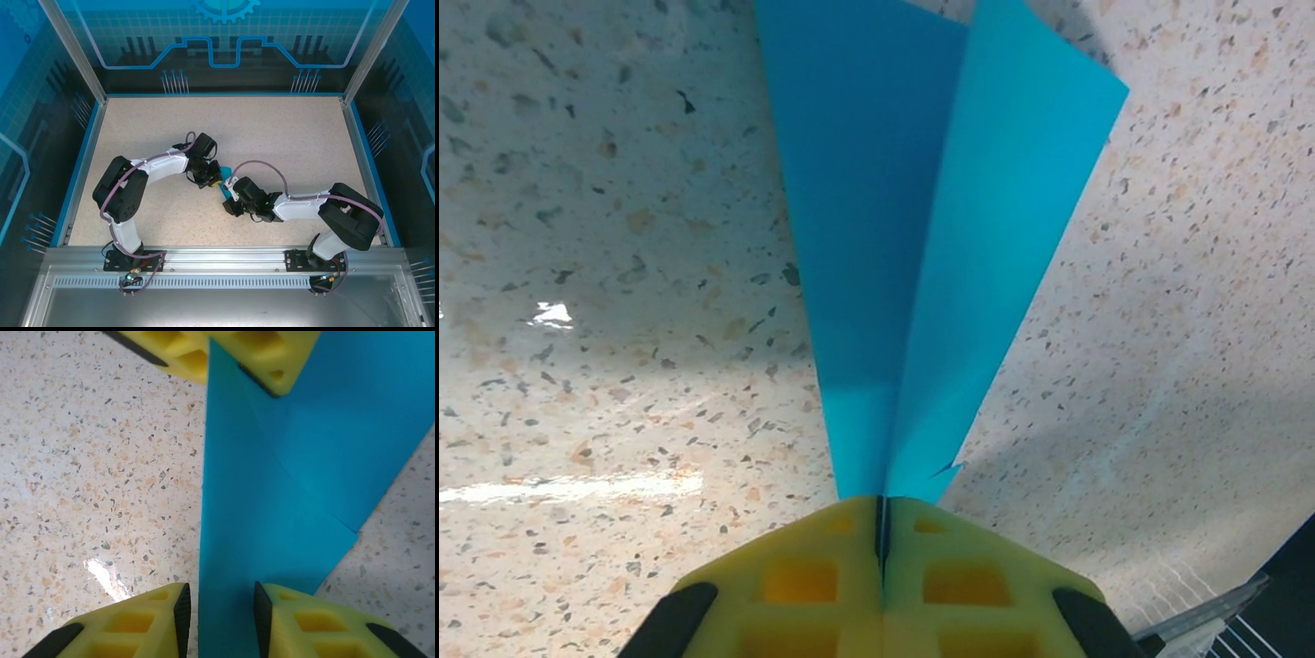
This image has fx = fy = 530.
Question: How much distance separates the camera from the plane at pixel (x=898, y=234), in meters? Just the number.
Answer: 0.102

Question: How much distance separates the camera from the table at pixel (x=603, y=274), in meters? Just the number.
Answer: 0.084

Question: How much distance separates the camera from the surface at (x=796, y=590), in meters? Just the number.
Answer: 0.072

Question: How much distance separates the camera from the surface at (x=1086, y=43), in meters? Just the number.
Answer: 0.102

